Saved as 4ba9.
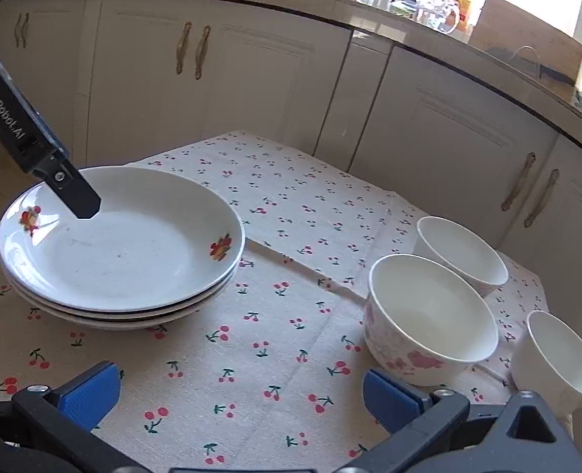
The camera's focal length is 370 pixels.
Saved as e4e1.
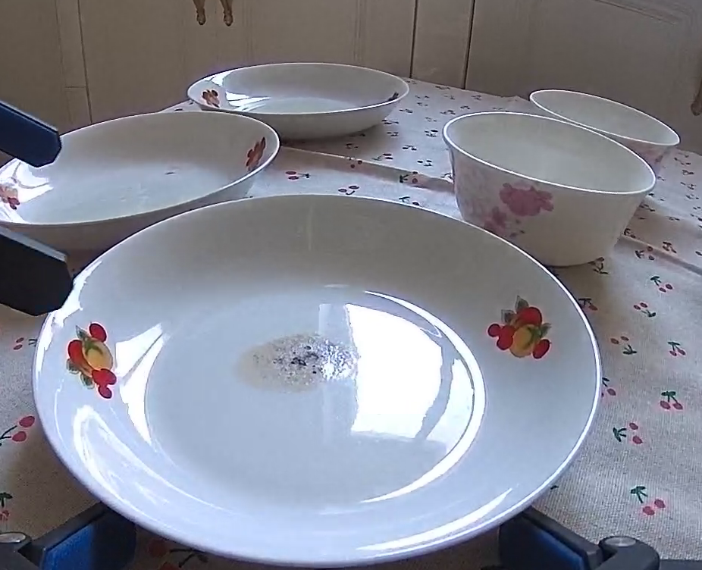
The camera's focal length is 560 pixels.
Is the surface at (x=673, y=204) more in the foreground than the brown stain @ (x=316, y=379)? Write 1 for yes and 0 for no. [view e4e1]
0
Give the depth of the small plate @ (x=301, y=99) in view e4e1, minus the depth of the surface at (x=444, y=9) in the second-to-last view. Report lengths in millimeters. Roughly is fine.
-137
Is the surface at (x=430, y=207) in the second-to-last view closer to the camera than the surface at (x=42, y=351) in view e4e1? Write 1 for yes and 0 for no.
0
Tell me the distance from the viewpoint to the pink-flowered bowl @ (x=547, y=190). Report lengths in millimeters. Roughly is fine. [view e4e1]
230
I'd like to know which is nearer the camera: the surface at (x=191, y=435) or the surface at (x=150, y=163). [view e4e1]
surface at (x=191, y=435)
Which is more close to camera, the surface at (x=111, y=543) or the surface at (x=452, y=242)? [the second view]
surface at (x=111, y=543)
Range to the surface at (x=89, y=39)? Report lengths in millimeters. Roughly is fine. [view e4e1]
1060
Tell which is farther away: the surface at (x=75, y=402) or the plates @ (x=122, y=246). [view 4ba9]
plates @ (x=122, y=246)
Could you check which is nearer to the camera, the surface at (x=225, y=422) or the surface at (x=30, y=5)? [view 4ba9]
surface at (x=225, y=422)
